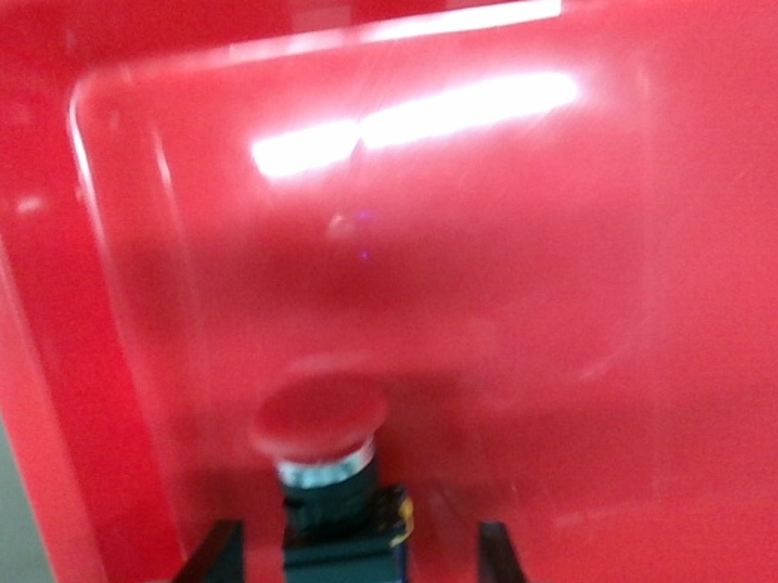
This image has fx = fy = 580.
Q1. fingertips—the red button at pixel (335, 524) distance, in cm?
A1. 1.5 cm.

